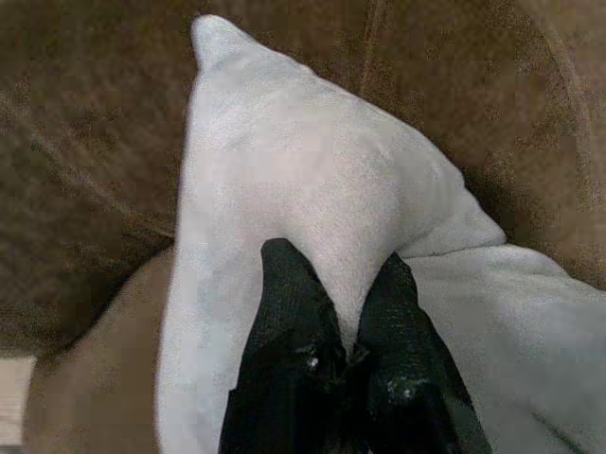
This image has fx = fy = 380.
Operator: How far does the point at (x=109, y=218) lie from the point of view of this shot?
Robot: 51.7 centimeters
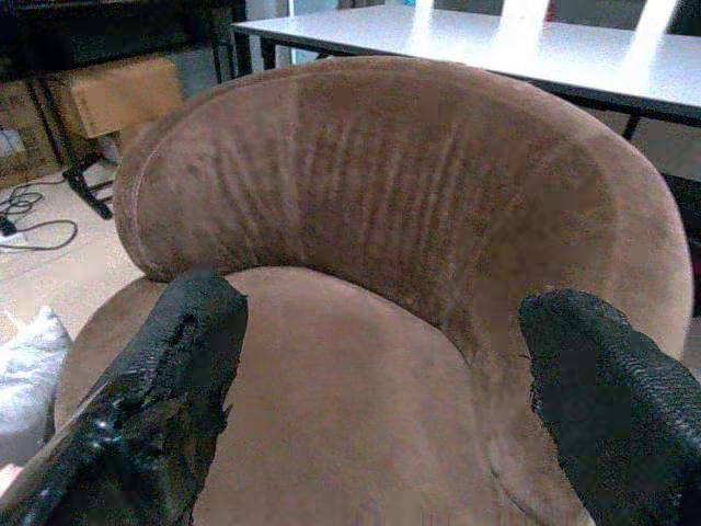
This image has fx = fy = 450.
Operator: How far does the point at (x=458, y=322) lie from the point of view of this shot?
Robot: 68.1 centimeters
